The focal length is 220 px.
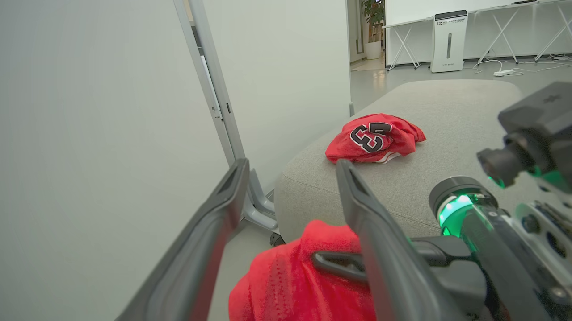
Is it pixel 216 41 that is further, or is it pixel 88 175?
pixel 216 41

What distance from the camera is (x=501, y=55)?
2.455 metres

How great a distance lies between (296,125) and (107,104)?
725 mm

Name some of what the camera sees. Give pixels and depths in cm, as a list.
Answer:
- cloth [286,277]: 12.7 cm
- red jersey [376,137]: 45.7 cm

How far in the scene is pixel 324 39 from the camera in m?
1.114

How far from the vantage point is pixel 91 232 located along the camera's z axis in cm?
49.6

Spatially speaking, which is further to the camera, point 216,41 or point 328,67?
point 328,67

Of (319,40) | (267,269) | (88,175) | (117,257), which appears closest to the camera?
(267,269)

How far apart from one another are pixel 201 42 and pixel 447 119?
0.752 meters

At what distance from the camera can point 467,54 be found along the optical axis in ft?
8.761

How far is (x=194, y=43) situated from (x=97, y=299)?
2.399 ft

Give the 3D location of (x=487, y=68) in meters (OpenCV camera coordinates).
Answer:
(2.335, -0.990, 2.452)

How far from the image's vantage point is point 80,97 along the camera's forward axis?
45.3 cm

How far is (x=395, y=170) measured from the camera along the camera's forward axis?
463 mm

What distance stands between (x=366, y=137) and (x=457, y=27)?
2.983m

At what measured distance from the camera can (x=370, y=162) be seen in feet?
1.643

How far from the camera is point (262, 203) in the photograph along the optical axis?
0.885 meters

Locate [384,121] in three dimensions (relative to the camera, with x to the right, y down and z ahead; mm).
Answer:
(206, -69, 461)
